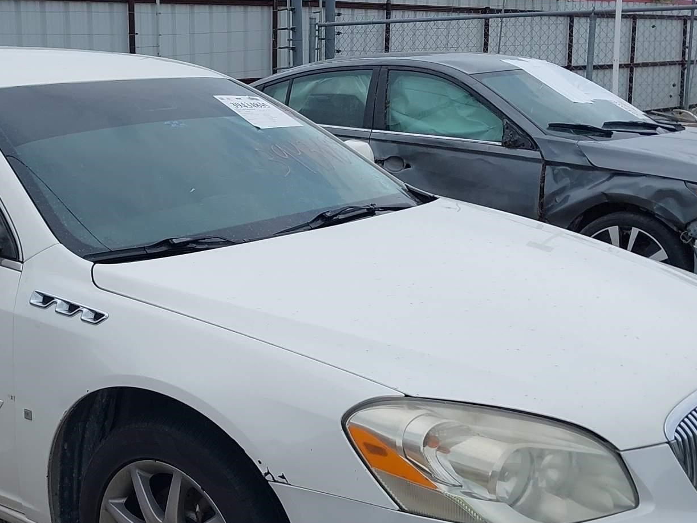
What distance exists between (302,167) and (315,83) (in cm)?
419

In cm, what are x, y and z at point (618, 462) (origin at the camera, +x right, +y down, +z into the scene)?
(60, 45, 273)

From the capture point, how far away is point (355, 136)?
7842mm

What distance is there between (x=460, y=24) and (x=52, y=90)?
16.2 meters

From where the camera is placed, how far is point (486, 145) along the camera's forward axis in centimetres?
737

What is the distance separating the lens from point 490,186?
731 cm

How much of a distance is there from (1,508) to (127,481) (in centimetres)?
61

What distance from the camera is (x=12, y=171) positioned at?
139 inches

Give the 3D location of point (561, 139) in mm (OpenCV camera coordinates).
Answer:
(1208, -691, 7216)

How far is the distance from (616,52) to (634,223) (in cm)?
648

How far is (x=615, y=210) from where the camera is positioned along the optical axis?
7.04 metres

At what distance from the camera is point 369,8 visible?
17530 millimetres

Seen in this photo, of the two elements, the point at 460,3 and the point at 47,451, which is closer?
the point at 47,451

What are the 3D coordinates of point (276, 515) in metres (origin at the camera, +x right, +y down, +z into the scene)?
(-0.17, 0.60, 2.83)

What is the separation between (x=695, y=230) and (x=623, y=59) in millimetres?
15206

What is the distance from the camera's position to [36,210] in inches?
135

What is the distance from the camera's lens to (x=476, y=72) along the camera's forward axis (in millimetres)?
7662

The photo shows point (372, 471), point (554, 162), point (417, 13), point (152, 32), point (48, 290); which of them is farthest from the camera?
point (417, 13)

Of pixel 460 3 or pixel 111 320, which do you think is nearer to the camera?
pixel 111 320

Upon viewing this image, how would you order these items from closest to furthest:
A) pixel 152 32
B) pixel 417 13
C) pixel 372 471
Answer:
pixel 372 471 < pixel 152 32 < pixel 417 13

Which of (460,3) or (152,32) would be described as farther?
(460,3)

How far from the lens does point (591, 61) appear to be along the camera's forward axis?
14880mm

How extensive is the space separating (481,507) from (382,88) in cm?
552
